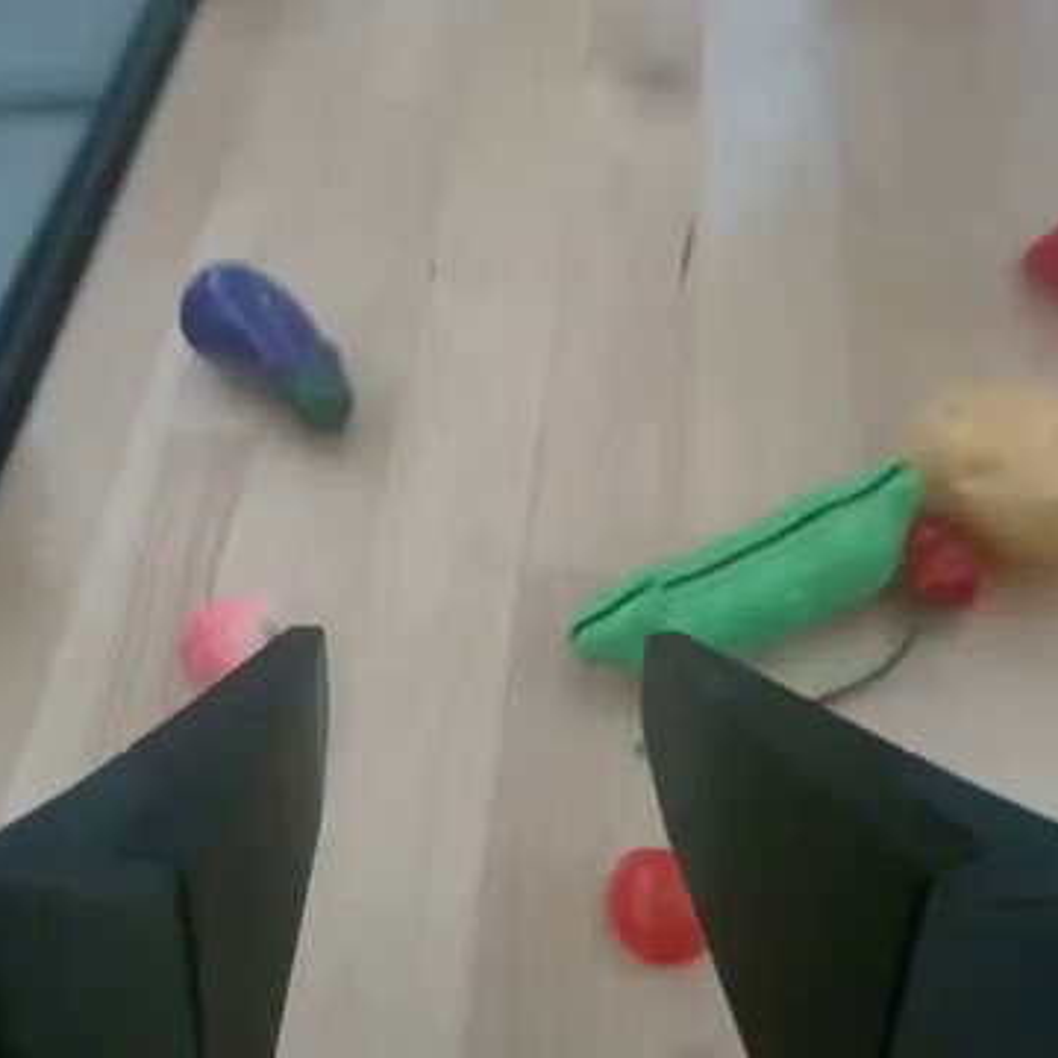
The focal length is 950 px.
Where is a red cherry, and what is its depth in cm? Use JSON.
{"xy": [648, 894], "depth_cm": 21.3}
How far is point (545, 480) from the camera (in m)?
0.29
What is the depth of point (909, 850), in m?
0.06
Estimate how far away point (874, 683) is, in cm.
24.5
